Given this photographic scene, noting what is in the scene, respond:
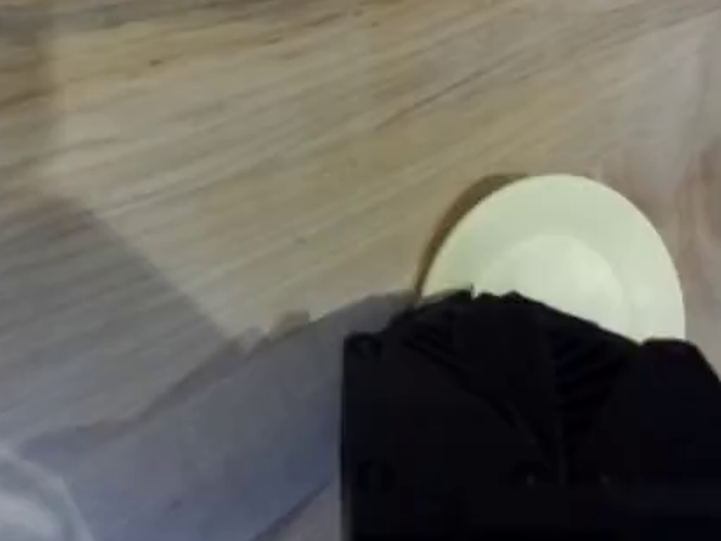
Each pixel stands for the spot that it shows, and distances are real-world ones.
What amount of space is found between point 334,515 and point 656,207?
0.751ft

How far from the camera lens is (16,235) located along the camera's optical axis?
0.120m

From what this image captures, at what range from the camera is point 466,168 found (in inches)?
8.42

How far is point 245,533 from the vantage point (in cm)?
16.5

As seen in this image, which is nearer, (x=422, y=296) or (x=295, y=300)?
(x=295, y=300)

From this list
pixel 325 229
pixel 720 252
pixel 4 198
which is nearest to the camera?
pixel 4 198

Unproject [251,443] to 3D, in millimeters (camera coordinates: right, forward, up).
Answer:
(-28, 164, -44)

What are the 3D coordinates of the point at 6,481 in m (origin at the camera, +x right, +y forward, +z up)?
(-0.069, 0.123, -0.041)

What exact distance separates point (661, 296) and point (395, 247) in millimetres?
98

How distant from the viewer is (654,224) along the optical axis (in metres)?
0.324

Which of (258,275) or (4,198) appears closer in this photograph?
(4,198)

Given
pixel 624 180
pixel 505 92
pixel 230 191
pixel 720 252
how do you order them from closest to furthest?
1. pixel 230 191
2. pixel 505 92
3. pixel 624 180
4. pixel 720 252

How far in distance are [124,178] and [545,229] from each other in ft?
0.441

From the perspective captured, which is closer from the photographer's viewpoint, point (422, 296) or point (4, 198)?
point (4, 198)

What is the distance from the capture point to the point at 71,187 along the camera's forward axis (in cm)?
12.6

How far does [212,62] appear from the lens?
0.480ft

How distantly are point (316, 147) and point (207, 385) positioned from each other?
0.068 metres

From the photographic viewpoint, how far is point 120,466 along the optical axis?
5.48 inches

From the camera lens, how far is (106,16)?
0.128m

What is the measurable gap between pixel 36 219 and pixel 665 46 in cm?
30.0

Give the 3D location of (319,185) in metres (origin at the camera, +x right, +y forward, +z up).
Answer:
(-0.011, 0.172, 0.023)

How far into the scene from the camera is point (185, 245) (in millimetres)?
146
